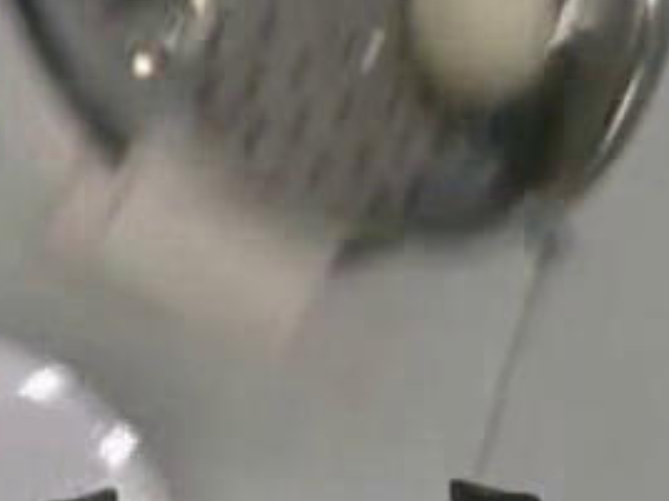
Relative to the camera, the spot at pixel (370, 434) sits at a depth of 0.549 m.
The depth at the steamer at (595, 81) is 0.393 m.
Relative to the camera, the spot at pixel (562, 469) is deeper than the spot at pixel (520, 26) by 0.178 m.
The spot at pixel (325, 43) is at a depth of 0.367 m.
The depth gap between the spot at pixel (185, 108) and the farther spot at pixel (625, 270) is 0.269 m.
